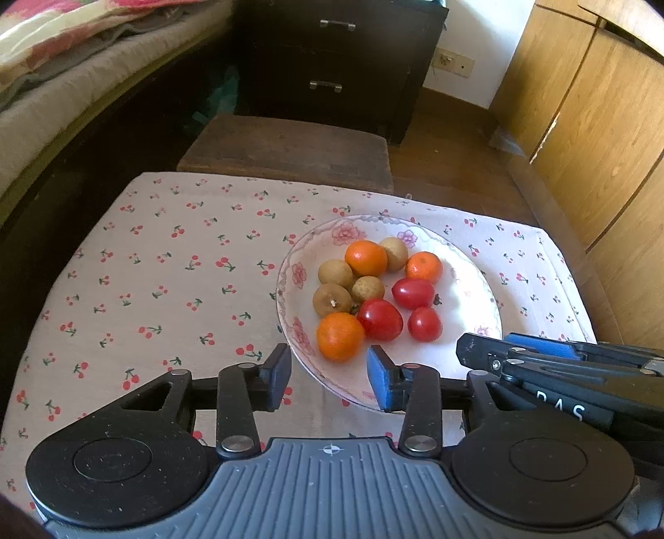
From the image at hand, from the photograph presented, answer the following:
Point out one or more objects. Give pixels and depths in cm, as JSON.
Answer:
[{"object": "tomato", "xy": [380, 319], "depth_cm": 21.7}, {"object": "longan", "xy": [332, 298], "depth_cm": 22.6}]

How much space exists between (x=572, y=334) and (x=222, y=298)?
14.49 inches

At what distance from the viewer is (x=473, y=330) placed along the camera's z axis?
0.241 meters

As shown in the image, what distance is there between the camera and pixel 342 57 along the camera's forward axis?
0.692 m

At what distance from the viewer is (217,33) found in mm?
541

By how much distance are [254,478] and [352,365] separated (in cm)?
16.9

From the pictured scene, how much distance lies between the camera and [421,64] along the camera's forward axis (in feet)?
2.275

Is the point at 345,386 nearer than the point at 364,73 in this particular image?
Yes

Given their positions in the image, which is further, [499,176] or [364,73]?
[499,176]

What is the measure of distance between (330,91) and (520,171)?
2.376ft

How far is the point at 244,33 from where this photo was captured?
62.0 cm

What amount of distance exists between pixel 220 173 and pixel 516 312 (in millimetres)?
370

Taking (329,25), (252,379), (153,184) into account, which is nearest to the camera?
(252,379)

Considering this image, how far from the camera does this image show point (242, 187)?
1.076 feet

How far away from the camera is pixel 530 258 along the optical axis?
33.6cm

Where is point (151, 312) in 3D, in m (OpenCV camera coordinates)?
(-0.143, 0.026, 0.218)

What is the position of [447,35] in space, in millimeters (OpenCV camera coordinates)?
(461, -968, 873)

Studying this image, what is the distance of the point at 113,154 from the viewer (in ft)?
1.036
